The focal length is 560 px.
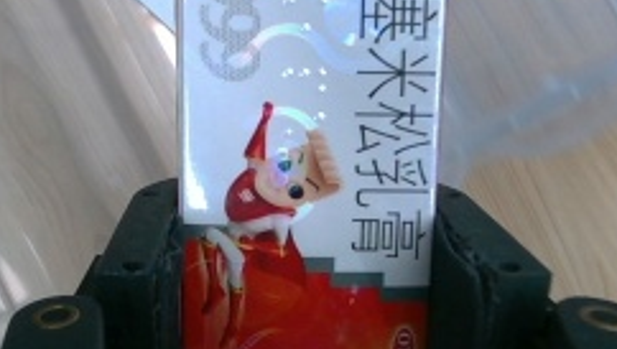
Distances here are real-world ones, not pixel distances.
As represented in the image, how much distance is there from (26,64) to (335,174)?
0.794 ft

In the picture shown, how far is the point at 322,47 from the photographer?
7.2 cm

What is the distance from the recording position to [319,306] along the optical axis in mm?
76

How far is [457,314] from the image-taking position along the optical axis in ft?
0.24

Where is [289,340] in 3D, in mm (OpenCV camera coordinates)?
(-3, 23, 75)

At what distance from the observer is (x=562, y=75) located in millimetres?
331

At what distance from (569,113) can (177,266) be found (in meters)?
0.31

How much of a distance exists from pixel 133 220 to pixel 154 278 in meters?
0.01

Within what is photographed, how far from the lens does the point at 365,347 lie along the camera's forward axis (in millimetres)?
77

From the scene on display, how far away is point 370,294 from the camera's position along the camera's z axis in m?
0.08

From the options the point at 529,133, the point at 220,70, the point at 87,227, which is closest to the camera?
the point at 220,70

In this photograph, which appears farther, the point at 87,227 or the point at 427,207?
the point at 87,227

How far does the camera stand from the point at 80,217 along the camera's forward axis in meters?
0.26

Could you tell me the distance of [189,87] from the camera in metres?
0.07

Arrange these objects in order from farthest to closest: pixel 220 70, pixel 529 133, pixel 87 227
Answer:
pixel 529 133, pixel 87 227, pixel 220 70

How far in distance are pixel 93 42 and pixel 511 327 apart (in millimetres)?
257

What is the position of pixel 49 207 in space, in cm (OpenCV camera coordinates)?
(-12.4, 1.6, 25.2)

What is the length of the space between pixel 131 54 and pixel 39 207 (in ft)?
0.29

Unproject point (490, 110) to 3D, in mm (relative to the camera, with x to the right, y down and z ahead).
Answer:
(98, -35, 317)

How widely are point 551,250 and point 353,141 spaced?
0.882ft

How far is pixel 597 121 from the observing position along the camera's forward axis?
330mm

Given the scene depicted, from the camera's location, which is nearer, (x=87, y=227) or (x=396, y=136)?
(x=396, y=136)

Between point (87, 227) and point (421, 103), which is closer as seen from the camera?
point (421, 103)
